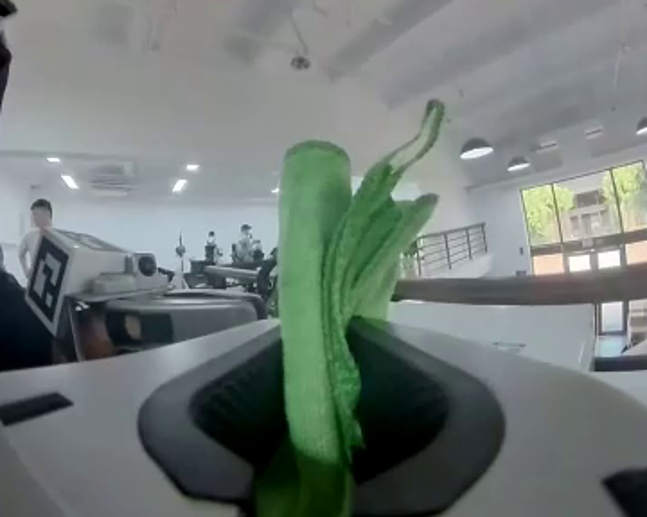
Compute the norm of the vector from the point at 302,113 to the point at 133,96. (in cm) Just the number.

218

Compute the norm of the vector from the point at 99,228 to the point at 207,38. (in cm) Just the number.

408

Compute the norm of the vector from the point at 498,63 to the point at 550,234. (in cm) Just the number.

453

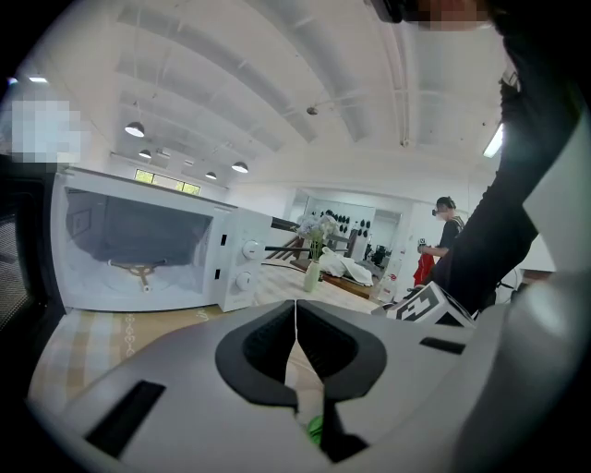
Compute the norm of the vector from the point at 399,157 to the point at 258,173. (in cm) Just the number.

458

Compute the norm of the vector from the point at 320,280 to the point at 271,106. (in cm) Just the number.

379

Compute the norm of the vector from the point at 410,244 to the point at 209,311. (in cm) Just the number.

373

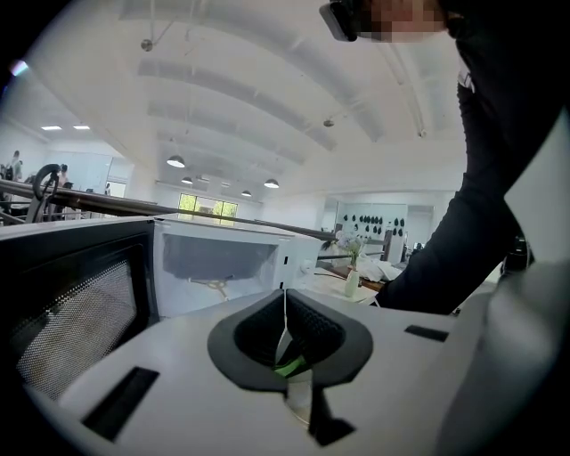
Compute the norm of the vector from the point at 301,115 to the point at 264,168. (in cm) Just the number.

301

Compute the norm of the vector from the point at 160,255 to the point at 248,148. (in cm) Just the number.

493

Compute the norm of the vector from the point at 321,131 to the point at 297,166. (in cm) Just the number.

199

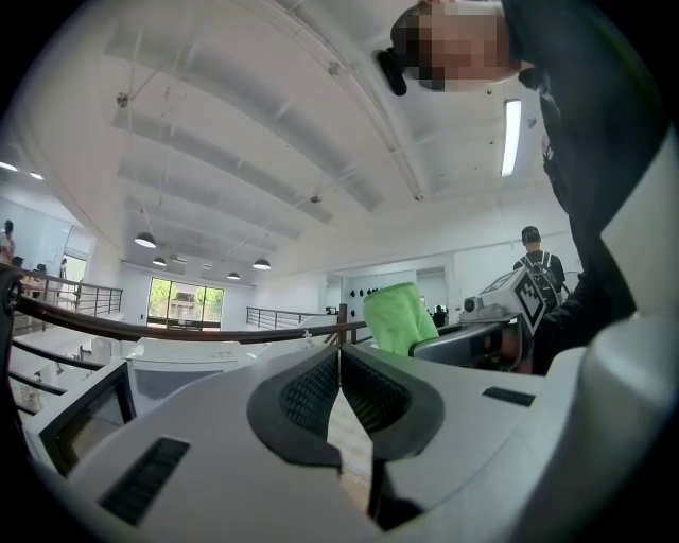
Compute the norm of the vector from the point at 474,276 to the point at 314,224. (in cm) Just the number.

417

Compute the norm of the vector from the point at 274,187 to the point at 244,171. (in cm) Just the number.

73

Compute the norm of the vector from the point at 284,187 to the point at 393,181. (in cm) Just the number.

240

